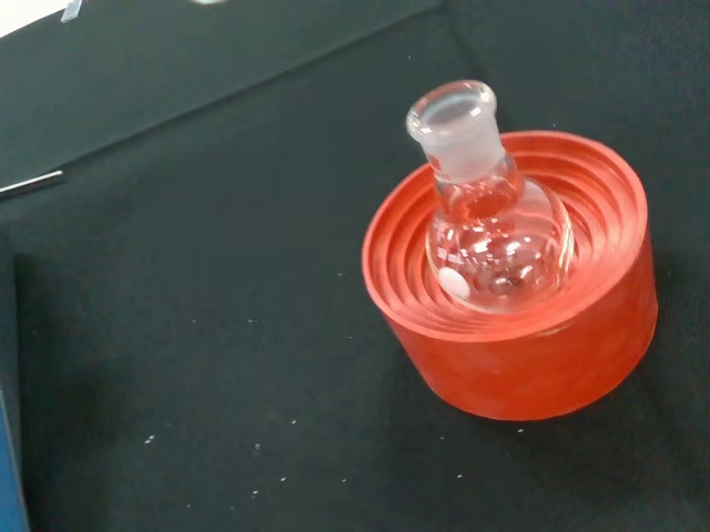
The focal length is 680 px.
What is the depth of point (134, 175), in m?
0.444
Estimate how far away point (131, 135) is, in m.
0.481
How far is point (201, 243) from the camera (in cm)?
37.1
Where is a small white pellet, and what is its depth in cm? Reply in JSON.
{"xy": [450, 284], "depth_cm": 22.7}
